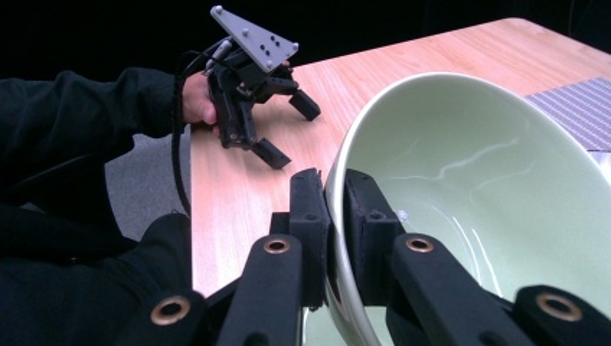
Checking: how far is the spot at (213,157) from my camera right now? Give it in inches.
~15.1 inches
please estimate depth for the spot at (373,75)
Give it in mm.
~477 millimetres
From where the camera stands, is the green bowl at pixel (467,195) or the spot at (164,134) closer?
the green bowl at pixel (467,195)
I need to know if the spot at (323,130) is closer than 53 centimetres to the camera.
yes
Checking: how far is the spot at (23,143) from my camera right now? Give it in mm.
~350 millimetres
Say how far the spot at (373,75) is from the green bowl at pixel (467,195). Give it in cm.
~36.9 centimetres
